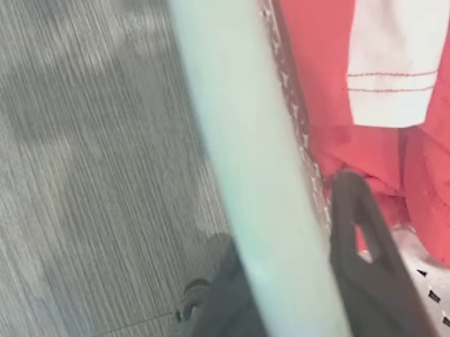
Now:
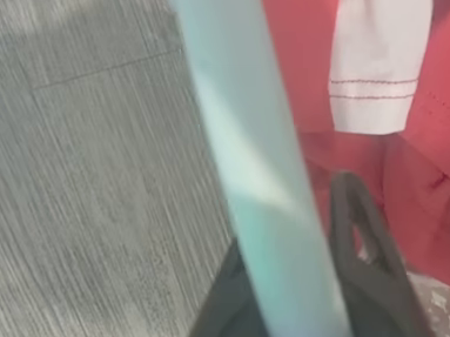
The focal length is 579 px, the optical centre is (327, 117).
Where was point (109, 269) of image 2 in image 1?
out of view
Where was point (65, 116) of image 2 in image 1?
out of view
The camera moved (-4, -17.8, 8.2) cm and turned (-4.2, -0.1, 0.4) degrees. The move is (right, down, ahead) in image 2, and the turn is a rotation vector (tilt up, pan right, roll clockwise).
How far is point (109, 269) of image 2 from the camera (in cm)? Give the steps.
Same point in image 1: out of view, so can't triangulate
Depth: about 27.2 cm
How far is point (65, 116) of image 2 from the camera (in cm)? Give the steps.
Same point in image 1: out of view, so can't triangulate
Depth: about 25.1 cm
